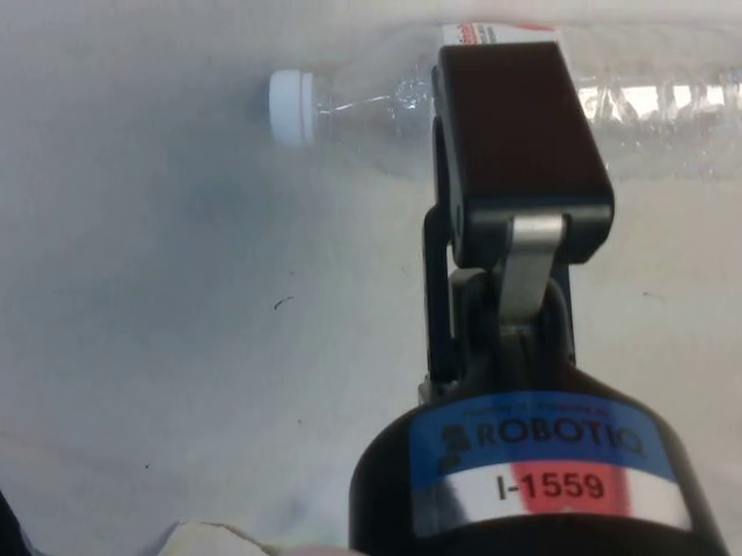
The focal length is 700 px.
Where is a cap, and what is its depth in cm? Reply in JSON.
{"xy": [292, 87], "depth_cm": 29.4}
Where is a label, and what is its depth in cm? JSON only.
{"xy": [467, 34], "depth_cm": 28.9}
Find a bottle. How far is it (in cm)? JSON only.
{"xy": [657, 86], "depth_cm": 27.8}
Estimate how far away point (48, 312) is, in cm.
42.9
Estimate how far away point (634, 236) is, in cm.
40.8
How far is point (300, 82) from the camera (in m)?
0.295
